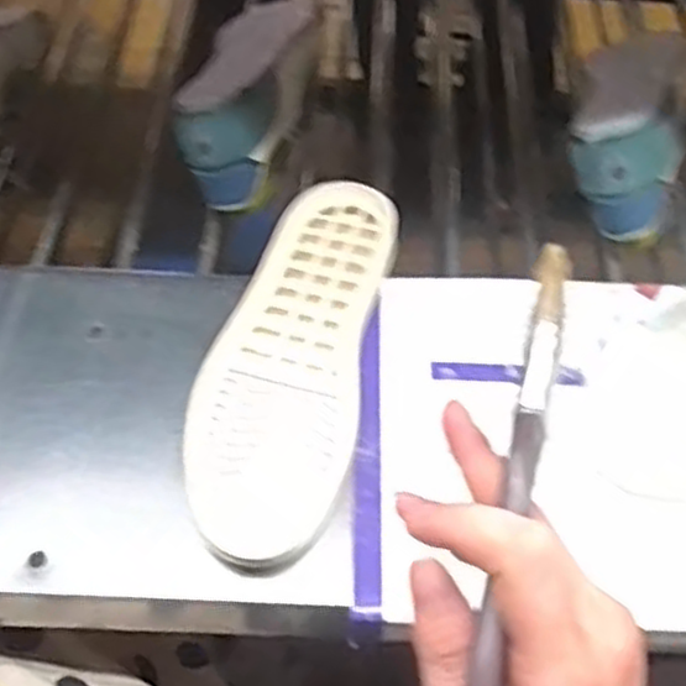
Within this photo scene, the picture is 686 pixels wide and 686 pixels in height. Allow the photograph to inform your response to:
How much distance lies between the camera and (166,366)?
589 millimetres

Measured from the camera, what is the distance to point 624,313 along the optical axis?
24.29 inches

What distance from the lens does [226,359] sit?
1.897ft

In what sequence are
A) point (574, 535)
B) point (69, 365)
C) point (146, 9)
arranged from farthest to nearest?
point (146, 9)
point (69, 365)
point (574, 535)

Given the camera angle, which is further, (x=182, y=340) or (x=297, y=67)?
(x=297, y=67)

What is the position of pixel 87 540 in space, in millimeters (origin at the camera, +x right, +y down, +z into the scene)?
(-145, 112, 515)

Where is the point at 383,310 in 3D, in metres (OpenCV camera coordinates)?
(0.028, -0.022, 0.617)

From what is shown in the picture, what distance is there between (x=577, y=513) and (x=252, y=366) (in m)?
0.22

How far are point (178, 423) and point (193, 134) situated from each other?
23.1 centimetres

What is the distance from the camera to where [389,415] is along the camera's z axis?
571 mm

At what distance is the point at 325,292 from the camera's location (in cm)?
61.5

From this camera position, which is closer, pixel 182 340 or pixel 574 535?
pixel 574 535

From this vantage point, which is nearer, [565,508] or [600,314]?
[565,508]

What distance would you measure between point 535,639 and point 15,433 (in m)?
0.39

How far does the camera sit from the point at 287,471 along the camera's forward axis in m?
0.53

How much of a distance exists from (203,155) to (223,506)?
28.4 centimetres

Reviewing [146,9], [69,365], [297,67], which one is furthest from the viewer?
[146,9]

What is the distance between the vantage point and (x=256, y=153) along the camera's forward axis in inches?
27.42

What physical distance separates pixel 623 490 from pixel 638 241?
0.742ft

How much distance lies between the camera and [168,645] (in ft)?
2.24

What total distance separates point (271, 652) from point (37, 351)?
356 mm

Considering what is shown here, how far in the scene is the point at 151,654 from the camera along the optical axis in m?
0.66

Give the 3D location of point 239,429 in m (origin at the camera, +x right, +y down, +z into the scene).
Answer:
(-0.064, 0.053, 0.557)
